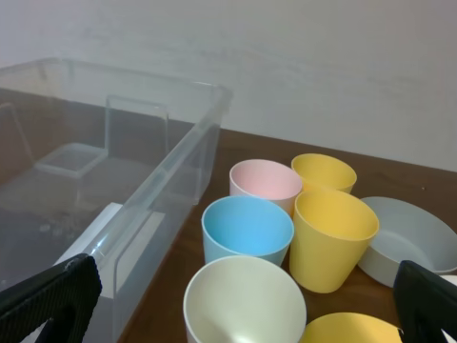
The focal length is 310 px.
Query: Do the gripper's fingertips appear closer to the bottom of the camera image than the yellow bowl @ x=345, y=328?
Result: no
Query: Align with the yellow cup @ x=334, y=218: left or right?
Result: right
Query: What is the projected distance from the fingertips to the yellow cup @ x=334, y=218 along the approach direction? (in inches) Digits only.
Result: 7.9
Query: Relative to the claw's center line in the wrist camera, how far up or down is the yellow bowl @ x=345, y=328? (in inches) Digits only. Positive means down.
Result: 5.2
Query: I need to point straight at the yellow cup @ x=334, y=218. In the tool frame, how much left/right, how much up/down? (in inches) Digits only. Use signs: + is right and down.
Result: (3.8, 4.3)
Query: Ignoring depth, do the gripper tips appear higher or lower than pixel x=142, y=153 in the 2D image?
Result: lower
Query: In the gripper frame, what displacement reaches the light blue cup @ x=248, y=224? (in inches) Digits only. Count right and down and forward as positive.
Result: (0.2, 3.9, 6.9)
